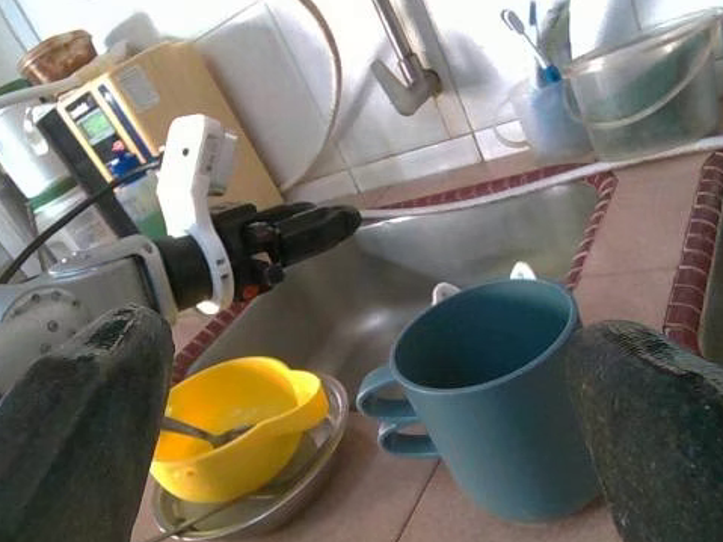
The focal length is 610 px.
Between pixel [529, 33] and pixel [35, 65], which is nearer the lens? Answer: Should be pixel [529, 33].
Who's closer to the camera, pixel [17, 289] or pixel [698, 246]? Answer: Pixel [17, 289], it seems.
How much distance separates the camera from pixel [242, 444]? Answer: I'd say 0.339 m.
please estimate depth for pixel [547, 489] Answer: 0.259 m.
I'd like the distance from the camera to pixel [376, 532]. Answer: It's roughly 0.320 m from the lens.
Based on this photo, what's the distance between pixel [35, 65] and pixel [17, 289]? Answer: Approximately 0.672 m.
